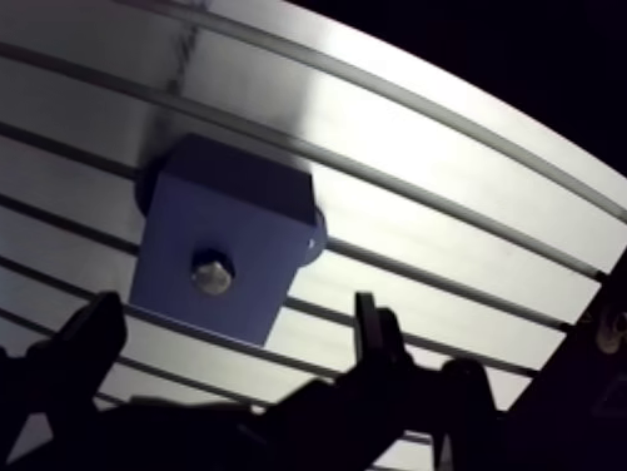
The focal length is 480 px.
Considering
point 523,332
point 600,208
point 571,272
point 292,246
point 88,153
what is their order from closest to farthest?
point 292,246 < point 88,153 < point 600,208 < point 571,272 < point 523,332

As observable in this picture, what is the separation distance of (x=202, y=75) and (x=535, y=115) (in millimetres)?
196

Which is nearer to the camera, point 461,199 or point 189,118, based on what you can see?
point 189,118

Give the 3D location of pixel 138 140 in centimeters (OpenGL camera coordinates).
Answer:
(-10.2, 5.5, -26.2)

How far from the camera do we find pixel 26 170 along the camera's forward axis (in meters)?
0.267

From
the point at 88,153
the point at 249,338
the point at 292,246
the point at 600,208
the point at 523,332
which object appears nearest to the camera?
the point at 292,246

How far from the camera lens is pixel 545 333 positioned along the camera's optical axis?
1.104 ft

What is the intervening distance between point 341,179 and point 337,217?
2.4cm

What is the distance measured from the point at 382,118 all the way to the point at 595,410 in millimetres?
2135

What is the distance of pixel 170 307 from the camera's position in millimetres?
230

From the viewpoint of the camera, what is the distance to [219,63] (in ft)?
0.804

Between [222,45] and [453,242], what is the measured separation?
18.4 centimetres

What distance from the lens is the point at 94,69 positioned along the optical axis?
248 mm

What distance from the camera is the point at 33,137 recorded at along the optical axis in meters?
0.263

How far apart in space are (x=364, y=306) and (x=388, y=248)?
0.153 m

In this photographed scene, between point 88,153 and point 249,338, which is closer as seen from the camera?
point 249,338

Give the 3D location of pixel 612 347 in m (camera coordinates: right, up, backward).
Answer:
(1.131, -0.418, -1.522)

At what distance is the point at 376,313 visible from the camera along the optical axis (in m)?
0.144

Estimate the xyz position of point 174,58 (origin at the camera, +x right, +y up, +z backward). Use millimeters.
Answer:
(-76, 97, -242)

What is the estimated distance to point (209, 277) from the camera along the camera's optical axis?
215 millimetres

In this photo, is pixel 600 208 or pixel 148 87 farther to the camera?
pixel 600 208

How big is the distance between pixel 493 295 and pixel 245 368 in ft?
0.611

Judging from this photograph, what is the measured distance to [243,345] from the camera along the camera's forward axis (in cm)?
33.5
